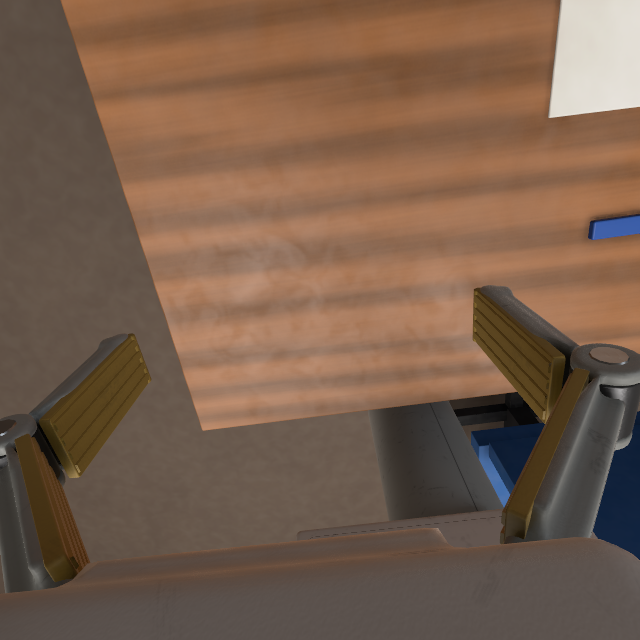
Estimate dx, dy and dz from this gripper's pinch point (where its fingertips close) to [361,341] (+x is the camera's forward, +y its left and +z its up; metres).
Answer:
(0.255, -0.051, -0.017)

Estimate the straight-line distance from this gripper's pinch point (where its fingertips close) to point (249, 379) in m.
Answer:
0.289

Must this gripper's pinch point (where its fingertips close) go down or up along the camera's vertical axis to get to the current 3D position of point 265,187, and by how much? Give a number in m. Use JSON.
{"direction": "up", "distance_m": 0.128}

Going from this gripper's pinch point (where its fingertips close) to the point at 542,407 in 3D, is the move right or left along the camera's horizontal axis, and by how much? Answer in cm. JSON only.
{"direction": "right", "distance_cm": 7.4}

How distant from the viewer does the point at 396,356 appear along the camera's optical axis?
0.435 metres

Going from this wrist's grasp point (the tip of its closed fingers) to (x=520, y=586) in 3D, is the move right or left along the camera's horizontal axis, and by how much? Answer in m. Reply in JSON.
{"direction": "right", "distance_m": 0.028}

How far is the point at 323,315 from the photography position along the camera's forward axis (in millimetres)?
415

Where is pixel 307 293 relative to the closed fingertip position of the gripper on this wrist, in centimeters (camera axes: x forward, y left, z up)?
(23.3, 0.6, 3.4)

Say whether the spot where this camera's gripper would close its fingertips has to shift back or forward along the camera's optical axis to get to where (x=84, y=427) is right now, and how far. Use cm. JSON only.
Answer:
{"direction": "back", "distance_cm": 3.9}

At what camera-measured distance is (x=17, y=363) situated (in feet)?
4.192

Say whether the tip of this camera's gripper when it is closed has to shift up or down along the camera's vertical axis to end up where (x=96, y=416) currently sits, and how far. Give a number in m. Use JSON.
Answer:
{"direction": "down", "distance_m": 0.027}

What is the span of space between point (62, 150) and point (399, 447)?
1095 mm

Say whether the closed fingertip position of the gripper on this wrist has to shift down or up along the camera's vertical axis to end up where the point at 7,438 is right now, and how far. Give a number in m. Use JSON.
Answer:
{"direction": "down", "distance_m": 0.026}

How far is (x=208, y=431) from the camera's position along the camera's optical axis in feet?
4.574

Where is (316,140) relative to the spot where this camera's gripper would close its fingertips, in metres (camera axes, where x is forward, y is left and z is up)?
(0.175, -0.004, 0.164)

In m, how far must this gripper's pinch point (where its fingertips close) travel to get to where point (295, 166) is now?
0.235

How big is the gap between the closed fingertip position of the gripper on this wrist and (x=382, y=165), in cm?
24.3

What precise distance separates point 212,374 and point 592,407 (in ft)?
1.298

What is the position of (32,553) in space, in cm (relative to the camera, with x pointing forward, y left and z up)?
(7.6, 5.5, -4.5)
